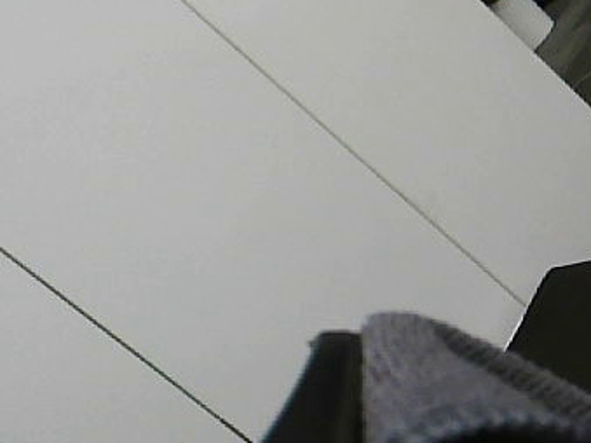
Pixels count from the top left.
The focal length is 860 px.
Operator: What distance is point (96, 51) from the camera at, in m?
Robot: Around 1.103 m.
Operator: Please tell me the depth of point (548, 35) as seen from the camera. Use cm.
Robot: Around 461.0 cm.
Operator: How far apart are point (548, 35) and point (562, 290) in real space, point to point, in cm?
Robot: Around 377.9 cm.
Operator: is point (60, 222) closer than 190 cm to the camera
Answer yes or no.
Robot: Yes.
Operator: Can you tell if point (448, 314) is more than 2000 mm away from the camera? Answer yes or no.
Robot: No.
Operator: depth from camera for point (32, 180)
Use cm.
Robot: Around 102.8 cm.
